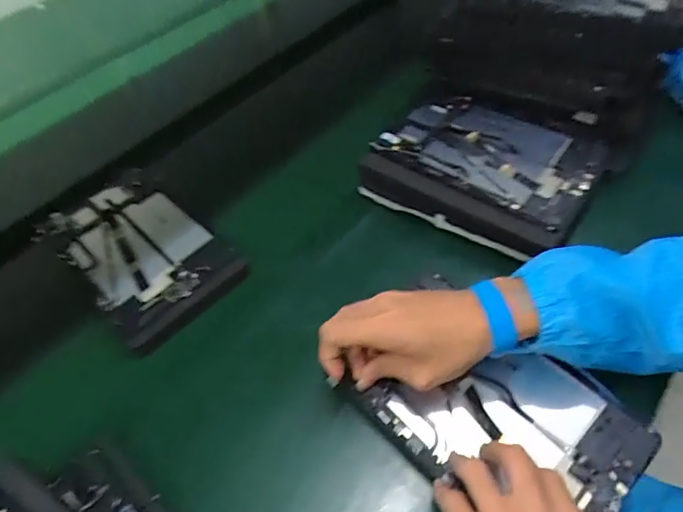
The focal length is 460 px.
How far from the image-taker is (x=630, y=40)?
49.8 centimetres

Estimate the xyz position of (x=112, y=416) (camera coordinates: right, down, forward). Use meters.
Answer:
(-0.209, 0.146, 0.419)

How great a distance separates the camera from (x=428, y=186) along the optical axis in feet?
1.733

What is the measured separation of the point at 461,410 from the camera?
16.43 inches

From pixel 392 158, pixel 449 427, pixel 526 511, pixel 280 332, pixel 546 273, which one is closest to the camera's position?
pixel 526 511

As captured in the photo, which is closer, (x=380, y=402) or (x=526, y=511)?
(x=526, y=511)

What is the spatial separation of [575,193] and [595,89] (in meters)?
0.133

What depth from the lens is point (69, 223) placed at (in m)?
0.586

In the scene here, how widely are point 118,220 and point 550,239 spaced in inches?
20.16

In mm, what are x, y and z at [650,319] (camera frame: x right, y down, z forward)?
(238, 49, 354)

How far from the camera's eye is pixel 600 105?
53.3 centimetres

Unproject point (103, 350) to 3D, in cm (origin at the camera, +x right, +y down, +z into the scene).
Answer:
(-24.4, 9.7, 47.0)

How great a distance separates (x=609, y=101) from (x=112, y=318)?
2.001ft

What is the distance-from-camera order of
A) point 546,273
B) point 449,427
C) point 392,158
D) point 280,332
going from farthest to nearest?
point 392,158 > point 280,332 > point 449,427 > point 546,273

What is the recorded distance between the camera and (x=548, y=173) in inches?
20.34

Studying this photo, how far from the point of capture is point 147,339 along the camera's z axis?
477 millimetres

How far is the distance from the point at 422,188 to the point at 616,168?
9.97 inches

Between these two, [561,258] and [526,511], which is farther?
[561,258]

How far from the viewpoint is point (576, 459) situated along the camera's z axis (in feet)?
1.180

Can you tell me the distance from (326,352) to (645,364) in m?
0.267

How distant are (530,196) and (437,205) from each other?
100 millimetres

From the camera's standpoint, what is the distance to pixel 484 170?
531mm

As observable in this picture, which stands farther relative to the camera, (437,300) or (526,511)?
(437,300)
